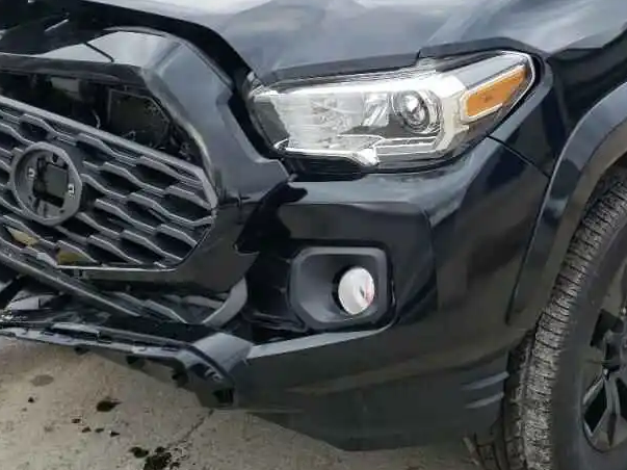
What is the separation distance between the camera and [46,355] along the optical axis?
3.57 metres

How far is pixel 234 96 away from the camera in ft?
6.89

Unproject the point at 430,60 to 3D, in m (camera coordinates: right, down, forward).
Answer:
(0.23, -0.34, 2.01)

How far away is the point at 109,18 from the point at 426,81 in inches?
29.7

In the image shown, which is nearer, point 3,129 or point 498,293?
point 498,293

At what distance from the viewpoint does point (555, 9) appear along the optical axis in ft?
7.20

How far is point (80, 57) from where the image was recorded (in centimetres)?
225

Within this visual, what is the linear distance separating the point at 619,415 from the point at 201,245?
1.20 meters

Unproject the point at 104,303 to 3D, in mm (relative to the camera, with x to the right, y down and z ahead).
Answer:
(-433, 139, 2262)

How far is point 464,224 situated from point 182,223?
559mm

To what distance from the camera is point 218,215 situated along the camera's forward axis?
6.73 feet

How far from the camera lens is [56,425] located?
3.16m

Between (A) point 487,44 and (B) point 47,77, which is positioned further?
(B) point 47,77

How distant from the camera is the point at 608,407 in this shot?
2556 mm

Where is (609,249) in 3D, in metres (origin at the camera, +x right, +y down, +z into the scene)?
(0.66, 0.03, 2.30)

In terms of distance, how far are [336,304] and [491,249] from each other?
32cm

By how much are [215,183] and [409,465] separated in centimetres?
119

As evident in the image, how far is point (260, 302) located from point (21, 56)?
82 centimetres

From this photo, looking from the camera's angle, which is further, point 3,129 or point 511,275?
point 3,129

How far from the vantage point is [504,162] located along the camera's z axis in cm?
202

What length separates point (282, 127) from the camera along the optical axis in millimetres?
2069
